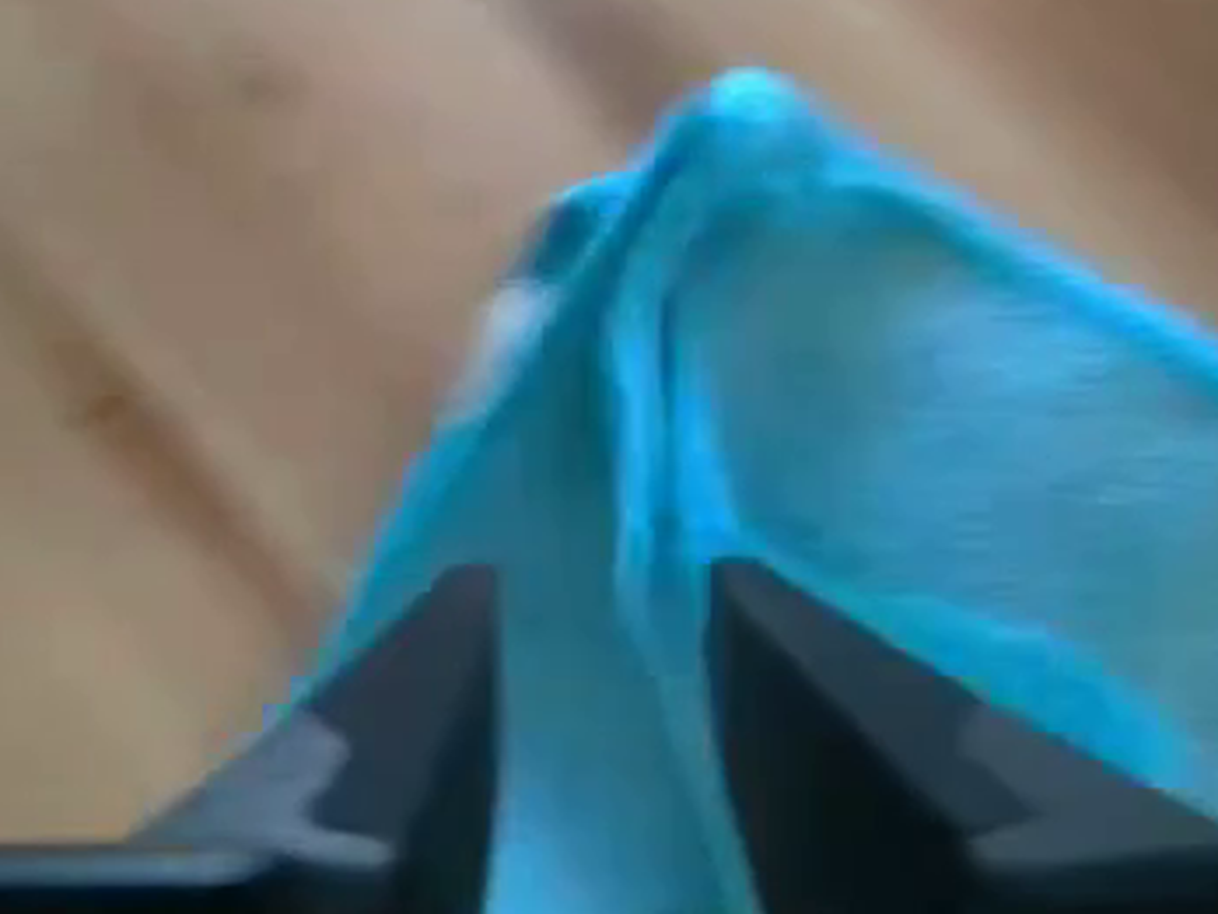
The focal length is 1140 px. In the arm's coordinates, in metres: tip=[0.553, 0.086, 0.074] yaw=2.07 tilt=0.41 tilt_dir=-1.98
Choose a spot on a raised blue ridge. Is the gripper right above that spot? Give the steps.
Raised blue ridge: pixel (645, 446)
Spot straight below the gripper: (677, 527)
Gap right in the picture: about -0.005 m
Gap up in the picture: about 0.012 m
Picture right, in the arm's axes = (cos(yaw), sin(yaw)) = (cos(2.07), sin(2.07)) = (-0.479, 0.878)
Picture up, in the arm's axes = (-sin(yaw), cos(yaw)) = (-0.878, -0.479)
Move = gap right * picture right + gap up * picture up = -0.005 * (-0.479, 0.878) + 0.012 * (-0.878, -0.479) = (-0.008, -0.010) m
Goal = tip + move = (0.553, 0.086) + (-0.008, -0.010) = (0.545, 0.076) m
Distance to move = sqrt((-0.008)^2 + (-0.010)^2) = 0.013 m
Lined up (within 0.02 m)? 0.013 < 0.02, so yes
